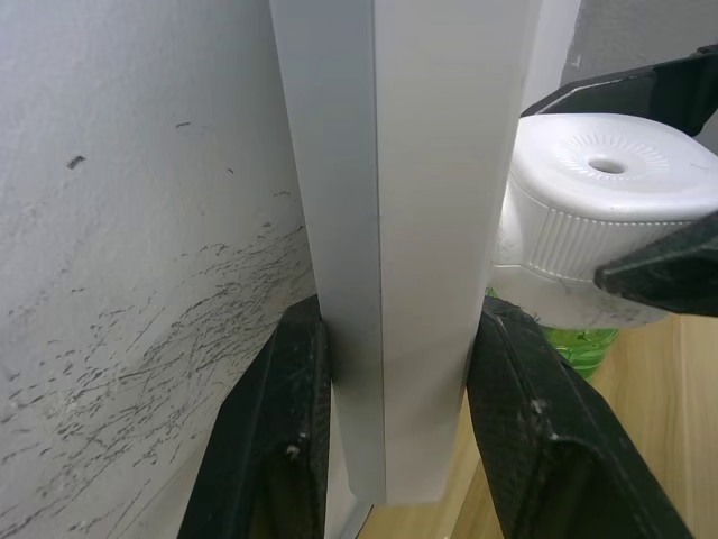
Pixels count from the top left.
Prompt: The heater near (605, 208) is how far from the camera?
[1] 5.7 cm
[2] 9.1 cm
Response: 2

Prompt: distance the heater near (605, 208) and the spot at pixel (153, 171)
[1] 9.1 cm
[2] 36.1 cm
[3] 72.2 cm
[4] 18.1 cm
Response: 1

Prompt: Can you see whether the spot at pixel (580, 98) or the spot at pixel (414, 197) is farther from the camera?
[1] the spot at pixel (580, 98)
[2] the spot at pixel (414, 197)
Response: 1

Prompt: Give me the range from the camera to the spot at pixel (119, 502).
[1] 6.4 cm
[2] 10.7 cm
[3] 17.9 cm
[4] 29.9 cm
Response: 2

